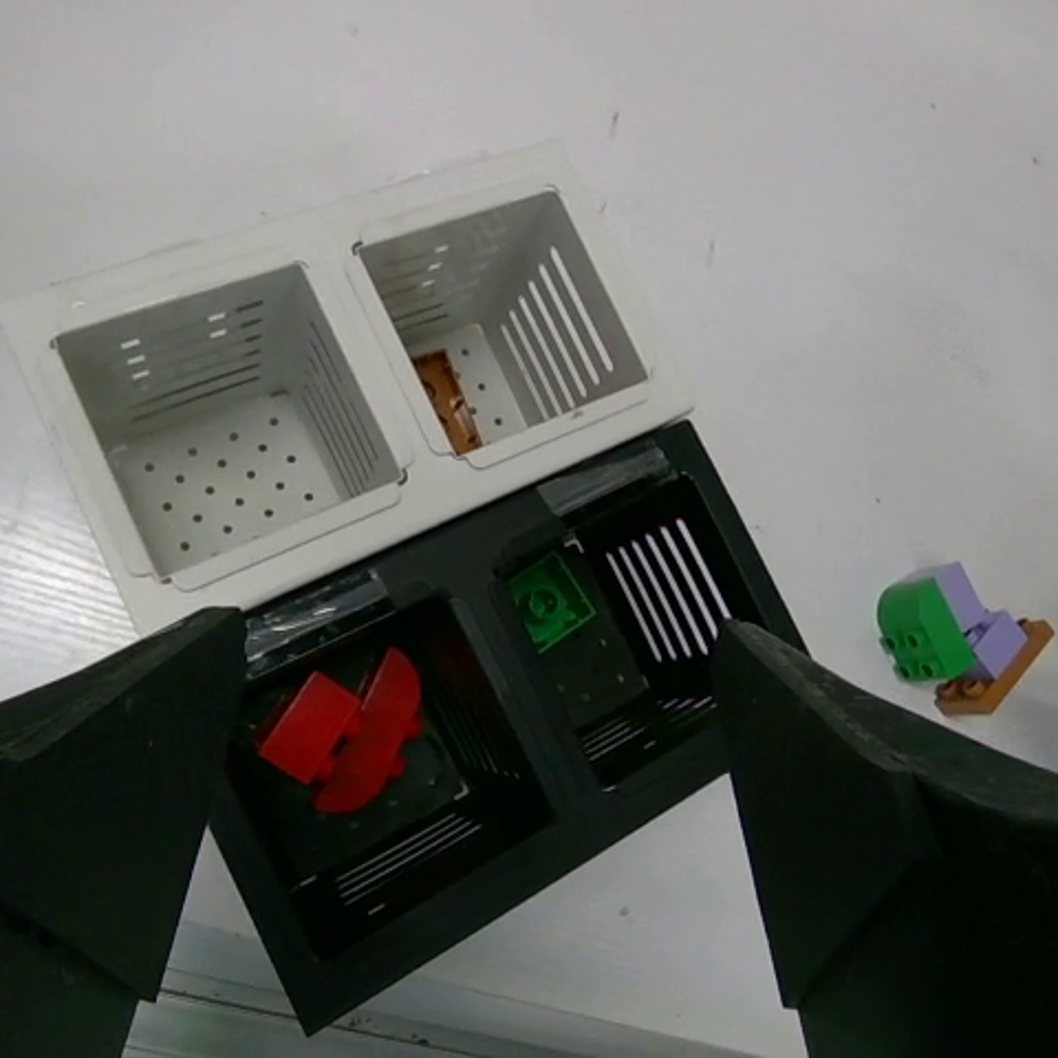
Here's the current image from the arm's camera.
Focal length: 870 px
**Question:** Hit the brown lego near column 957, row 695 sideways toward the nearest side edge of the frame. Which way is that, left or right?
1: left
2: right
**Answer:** 2

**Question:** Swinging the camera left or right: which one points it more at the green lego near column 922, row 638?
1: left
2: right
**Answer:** 2

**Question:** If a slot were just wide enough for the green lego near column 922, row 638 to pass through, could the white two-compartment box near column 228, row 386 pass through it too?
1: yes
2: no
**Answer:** 2

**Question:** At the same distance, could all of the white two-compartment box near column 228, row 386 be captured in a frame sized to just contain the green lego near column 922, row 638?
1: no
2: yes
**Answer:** 1

